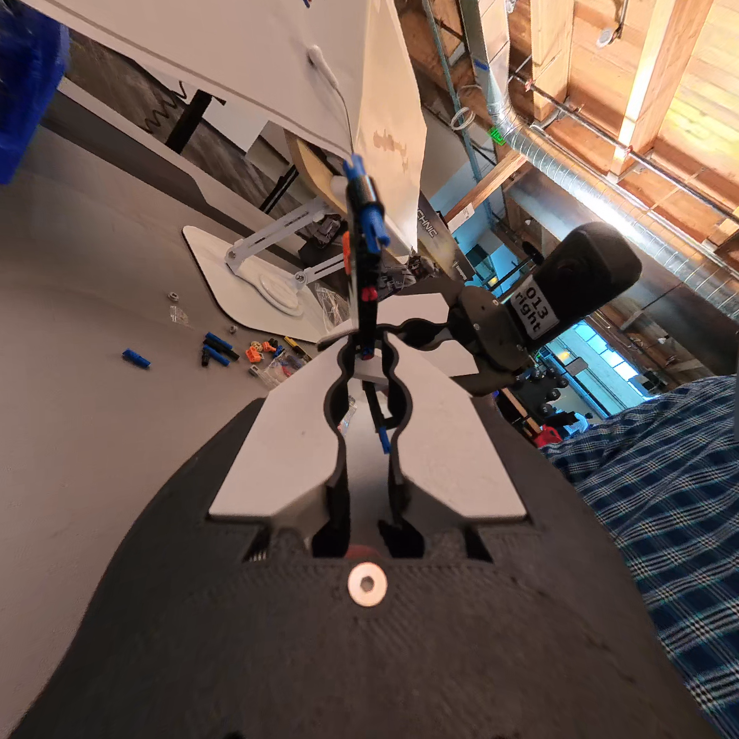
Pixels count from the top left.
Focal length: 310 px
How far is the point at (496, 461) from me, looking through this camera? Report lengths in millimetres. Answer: Approximately 74 millimetres
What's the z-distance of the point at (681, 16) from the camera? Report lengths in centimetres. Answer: Approximately 213 centimetres
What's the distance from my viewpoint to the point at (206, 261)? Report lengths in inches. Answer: Approximately 14 inches
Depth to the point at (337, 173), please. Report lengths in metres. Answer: Approximately 0.28 metres
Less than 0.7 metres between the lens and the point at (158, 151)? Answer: Yes
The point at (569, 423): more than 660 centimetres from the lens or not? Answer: No
